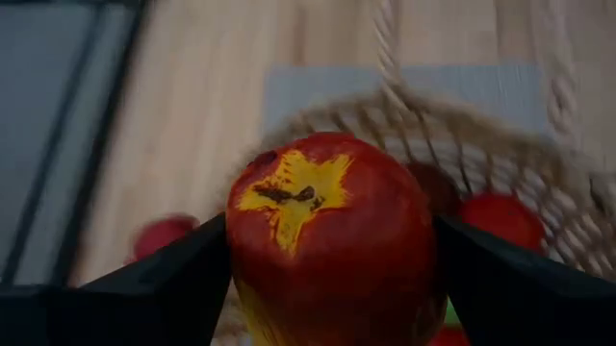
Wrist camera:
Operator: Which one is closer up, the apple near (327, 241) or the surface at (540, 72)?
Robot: The apple near (327, 241).
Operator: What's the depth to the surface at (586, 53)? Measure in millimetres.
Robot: About 392 mm.
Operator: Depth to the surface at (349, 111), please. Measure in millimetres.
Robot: About 284 mm.
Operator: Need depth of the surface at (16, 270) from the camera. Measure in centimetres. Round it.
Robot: About 40 cm.
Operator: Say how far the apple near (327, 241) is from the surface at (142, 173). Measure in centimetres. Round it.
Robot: About 42 cm.
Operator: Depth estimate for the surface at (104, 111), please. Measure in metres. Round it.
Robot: About 0.45 m.
